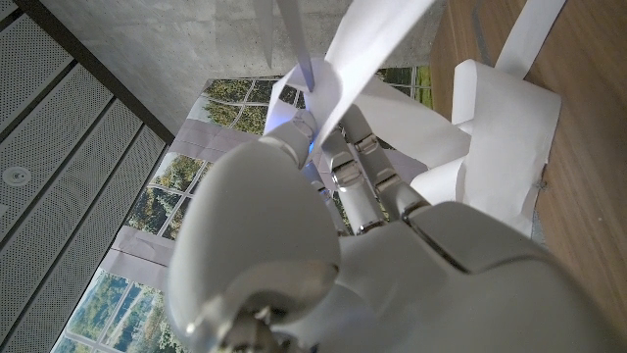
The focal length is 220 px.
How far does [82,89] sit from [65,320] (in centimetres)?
103.0

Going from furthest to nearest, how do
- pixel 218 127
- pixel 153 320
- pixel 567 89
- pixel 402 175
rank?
pixel 218 127, pixel 402 175, pixel 153 320, pixel 567 89

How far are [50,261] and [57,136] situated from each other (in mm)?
522

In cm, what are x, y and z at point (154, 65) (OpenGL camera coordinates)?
(-74.9, 51.7, -105.6)

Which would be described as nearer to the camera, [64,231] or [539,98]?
[539,98]

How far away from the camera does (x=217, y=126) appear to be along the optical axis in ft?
2.531

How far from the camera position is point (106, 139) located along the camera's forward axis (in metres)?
1.174

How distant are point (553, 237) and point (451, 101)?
403mm

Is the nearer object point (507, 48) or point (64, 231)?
point (507, 48)

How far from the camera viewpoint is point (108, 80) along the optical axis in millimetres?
1146

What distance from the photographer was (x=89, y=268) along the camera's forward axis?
1.141 metres

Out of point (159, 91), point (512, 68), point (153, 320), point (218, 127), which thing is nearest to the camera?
point (512, 68)

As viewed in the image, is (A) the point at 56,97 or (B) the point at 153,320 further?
(A) the point at 56,97

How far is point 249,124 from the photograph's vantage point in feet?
2.547

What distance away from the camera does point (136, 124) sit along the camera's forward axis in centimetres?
132.5

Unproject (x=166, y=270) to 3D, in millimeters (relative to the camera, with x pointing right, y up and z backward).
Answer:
(-333, -190, -508)

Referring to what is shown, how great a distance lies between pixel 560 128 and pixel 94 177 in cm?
165.7

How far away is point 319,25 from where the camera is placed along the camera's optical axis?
76.6cm

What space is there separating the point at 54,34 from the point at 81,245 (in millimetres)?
895

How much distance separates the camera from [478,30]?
1.436 ft

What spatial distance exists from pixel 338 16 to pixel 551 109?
2.199 feet

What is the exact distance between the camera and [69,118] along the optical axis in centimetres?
101.7

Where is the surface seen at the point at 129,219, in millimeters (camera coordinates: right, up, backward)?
(-467, -91, -569)
